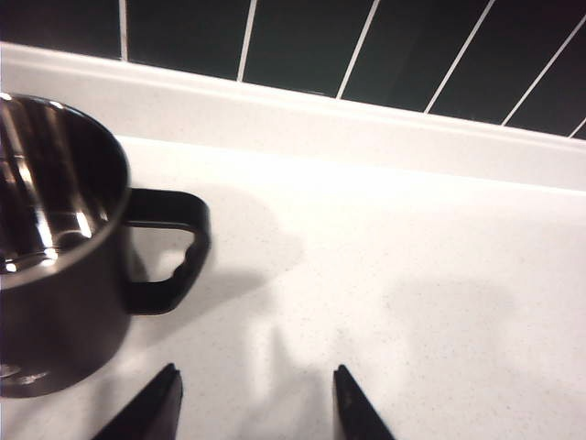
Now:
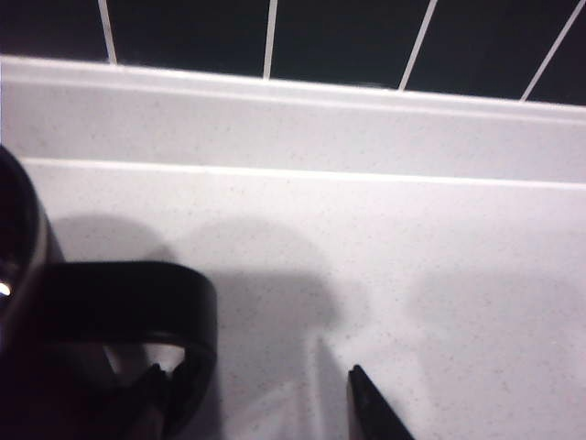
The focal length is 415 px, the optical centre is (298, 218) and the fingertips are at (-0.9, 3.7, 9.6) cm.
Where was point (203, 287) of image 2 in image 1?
[203, 209]
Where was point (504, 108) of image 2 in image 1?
[412, 118]
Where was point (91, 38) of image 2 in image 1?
[110, 41]
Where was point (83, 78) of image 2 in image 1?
[102, 71]
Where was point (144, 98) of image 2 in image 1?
[146, 90]
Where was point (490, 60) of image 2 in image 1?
[401, 82]
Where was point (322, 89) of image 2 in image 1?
[280, 93]
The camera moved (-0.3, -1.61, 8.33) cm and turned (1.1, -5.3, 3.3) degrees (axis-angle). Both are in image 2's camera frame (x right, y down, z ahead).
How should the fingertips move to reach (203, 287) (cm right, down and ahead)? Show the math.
Match in image 1: (203, 209)
Lens distortion: small
With the camera's turn undone = (203, 209) rotated by (-1.1, 5.3, -3.3) degrees = (243, 221)
Parallax in y = 221 - 287 = -66 px
Pixels from centre = 221 - 218 = 3 px
Depth = (focal length * move down - pixels from centre * move ahead) / parallax = (415 * (-1.61) - 3 * 8.33) / (-66) = (-668.15 - 24.99) / (-66) = -693.14 / (-66) = 10.5 cm
Right of the camera = (x - centre x) * depth / focal length = (203 - 298) * 10.5 / 415 = -2.4 cm
Down from the camera = (y - centre y) * depth / focal length = (287 - 218) * 10.5 / 415 = 1.7 cm
From the fingertips = (right, down, depth) - fingertips = (-2.4, 1.7, 10.5) - (-0.9, 3.7, 9.6) = (-1.5, -2.0, 0.9) cm
Between the fingers? no
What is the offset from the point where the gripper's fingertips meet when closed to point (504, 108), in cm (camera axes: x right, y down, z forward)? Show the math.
Match in image 1: (412, 118)
Lens distortion: small
With the camera's turn undone = (412, 118) rotated by (-1.1, 5.3, -3.3) degrees = (448, 116)
Parallax in x = 448 - 504 = -56 px
Pixels from centre = 448 - 298 = 150 px
Depth = (focal length * move right - pixels from centre * move ahead) / parallax = (415 * (-0.3) - 150 * 8.33) / (-56) = (-124.5 - 1249.5) / (-56) = -1374 / (-56) = 24.5 cm
Right of the camera = (x - centre x) * depth / focal length = (504 - 298) * 24.5 / 415 = 12.2 cm
Down from the camera = (y - centre y) * depth / focal length = (108 - 218) * 24.5 / 415 = -6.5 cm
From the fingertips = (right, down, depth) - fingertips = (12.2, -6.5, 24.5) - (-0.9, 3.7, 9.6) = (13.1, -10.2, 14.9) cm
Between the fingers? no
